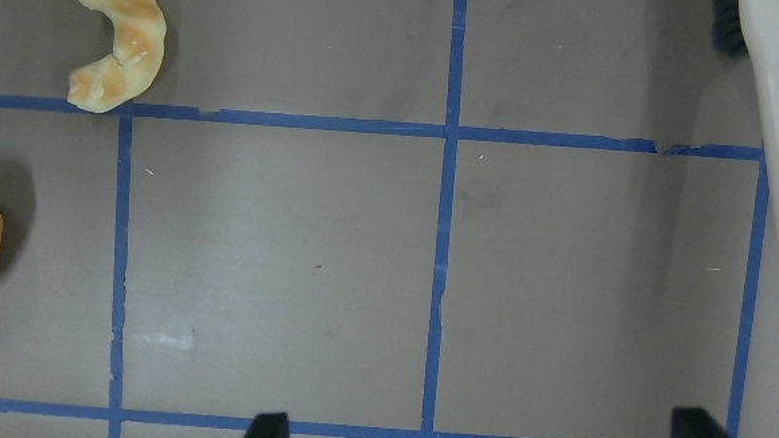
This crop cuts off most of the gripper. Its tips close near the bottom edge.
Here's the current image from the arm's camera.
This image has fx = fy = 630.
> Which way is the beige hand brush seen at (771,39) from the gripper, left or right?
Right
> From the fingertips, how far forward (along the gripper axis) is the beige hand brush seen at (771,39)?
258 mm
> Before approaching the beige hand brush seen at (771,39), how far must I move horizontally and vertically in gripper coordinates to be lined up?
Right: 205 mm, then up: 136 mm
